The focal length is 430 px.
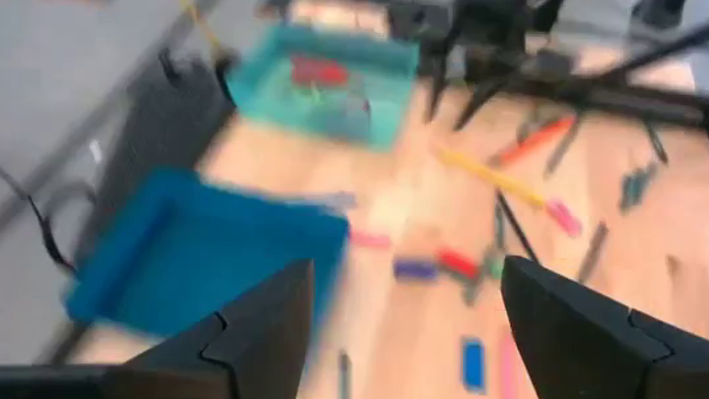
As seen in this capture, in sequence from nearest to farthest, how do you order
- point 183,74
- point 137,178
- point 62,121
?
point 137,178
point 183,74
point 62,121

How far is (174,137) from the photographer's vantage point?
1043mm

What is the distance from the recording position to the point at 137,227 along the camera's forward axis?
19.80 inches

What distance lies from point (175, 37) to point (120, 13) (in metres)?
0.430

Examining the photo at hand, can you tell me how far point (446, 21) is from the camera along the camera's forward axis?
0.428 metres

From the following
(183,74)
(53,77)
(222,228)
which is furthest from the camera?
(53,77)

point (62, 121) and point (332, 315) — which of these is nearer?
point (332, 315)

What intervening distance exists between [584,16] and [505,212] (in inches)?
95.29

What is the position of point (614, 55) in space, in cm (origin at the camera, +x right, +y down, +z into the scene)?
(47.7, -26.2, 75.7)

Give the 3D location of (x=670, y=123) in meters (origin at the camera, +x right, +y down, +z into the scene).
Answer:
(0.509, -0.123, 0.660)

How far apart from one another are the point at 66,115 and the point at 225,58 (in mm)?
1677

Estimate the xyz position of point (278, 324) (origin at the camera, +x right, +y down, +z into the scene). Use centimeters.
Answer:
(-1.4, 2.2, 7.6)

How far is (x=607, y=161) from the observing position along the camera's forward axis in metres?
0.616

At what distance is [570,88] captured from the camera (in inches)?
26.33

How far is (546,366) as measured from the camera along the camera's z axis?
84mm

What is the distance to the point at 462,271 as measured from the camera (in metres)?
0.508

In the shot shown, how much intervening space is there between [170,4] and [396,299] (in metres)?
2.638

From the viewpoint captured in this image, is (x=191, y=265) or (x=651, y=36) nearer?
(x=191, y=265)

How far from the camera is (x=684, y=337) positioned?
2.46 inches

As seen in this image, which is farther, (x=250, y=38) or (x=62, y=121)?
(x=250, y=38)

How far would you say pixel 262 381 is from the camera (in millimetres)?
70

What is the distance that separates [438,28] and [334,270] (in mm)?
287

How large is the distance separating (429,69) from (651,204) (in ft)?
1.303
